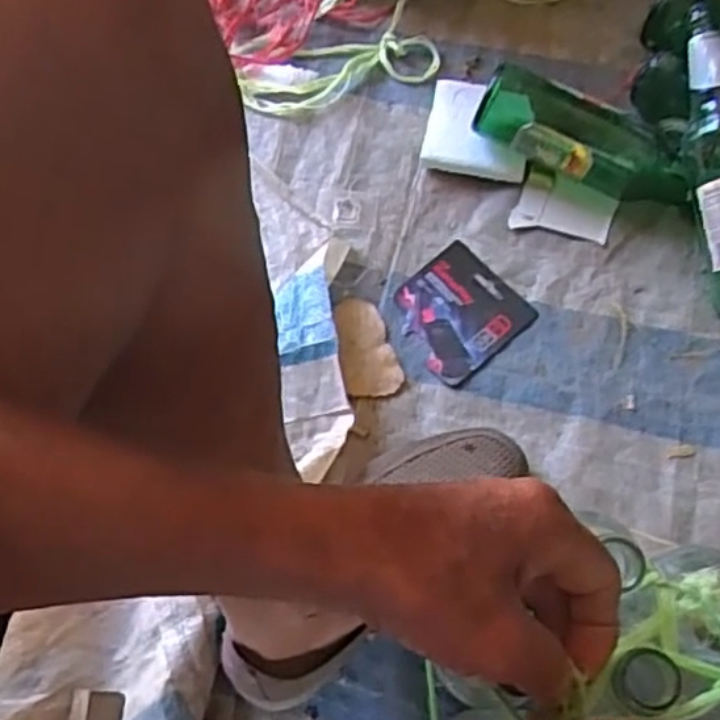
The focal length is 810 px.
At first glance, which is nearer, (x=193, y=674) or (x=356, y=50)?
(x=193, y=674)

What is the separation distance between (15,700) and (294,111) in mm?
593

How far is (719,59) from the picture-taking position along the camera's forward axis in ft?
2.282

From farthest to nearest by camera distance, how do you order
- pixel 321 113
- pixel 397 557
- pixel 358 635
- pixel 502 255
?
1. pixel 321 113
2. pixel 502 255
3. pixel 358 635
4. pixel 397 557

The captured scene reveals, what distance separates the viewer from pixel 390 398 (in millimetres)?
695

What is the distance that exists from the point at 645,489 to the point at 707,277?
21.7 cm

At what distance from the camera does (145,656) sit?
592 millimetres

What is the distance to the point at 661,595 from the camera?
1.232 ft

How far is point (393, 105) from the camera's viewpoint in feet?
2.772

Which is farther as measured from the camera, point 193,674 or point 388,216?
point 388,216

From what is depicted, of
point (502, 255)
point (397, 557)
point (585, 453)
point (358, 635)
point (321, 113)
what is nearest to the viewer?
point (397, 557)

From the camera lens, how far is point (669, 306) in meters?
0.734

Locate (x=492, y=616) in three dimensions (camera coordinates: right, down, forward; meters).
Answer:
(0.048, 0.092, 0.293)

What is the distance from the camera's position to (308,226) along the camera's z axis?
0.770 m

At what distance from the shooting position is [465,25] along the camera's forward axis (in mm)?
894

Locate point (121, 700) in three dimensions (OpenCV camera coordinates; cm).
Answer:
(-17.2, 24.6, 58.5)

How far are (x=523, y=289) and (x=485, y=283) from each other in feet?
0.116

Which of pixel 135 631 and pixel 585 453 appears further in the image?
pixel 585 453

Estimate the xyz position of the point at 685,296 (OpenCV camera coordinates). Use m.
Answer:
(0.295, -0.058, 0.738)

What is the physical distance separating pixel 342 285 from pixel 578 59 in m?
0.400

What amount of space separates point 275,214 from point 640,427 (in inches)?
15.17

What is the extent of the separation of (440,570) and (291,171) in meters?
0.591

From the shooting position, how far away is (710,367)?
70.7 centimetres
